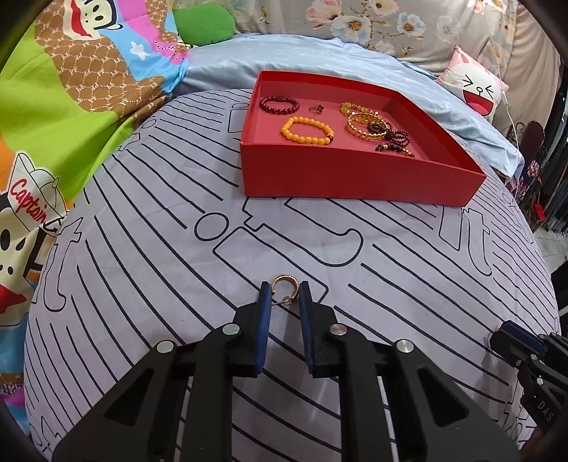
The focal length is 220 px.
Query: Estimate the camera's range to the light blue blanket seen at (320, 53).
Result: 525 millimeters
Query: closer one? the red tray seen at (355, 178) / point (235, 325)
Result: point (235, 325)
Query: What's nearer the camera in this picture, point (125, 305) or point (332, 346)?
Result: point (332, 346)
